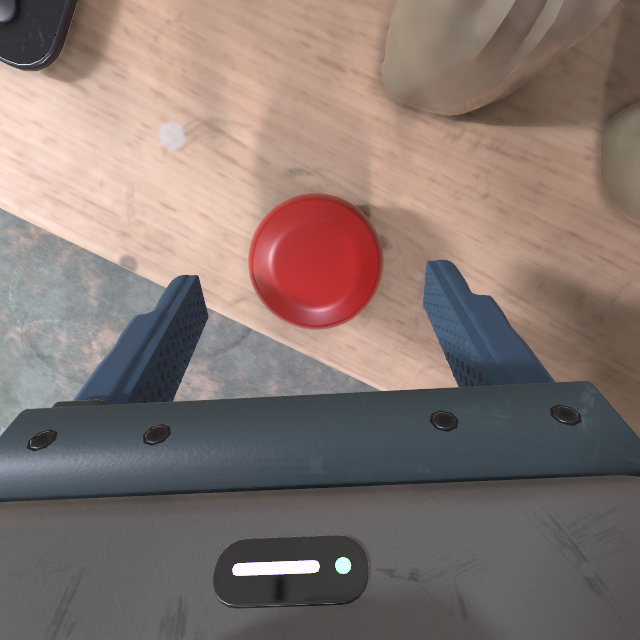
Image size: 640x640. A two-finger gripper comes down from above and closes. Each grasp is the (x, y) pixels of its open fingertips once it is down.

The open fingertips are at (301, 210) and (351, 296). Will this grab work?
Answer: No

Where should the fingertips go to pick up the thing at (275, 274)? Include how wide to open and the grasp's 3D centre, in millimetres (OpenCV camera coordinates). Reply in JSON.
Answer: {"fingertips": [[237, 234], [395, 286]], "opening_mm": 84, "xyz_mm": [-2, -30, 205]}

